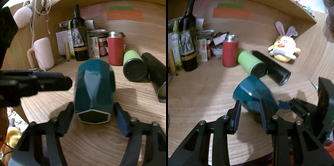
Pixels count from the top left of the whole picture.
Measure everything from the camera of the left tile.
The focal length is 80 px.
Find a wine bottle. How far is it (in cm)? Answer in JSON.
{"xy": [79, 37], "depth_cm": 30.3}
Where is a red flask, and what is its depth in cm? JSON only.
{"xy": [115, 49], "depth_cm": 25.2}
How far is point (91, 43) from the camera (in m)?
0.370
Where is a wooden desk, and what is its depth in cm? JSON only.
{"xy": [112, 142], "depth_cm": 8.5}
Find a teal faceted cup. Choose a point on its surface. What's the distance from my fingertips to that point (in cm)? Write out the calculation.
Where the fingertips would meet: pixel (94, 106), depth ≈ 12.9 cm
Teal faceted cup: pixel (94, 91), depth ≈ 9.4 cm
Ahead = object depth - fingertip depth = 9.4 - 12.9 = -3.5 cm
Right of the fingertips ≈ 0.0 cm
Down from the fingertips ≈ -2.8 cm
Total distance = √(ahead² + right² + down²) = √((-3.5)² + 0.0² + (-2.8)²) = 4.5 cm
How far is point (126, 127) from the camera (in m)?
0.066
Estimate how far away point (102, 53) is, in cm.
38.2
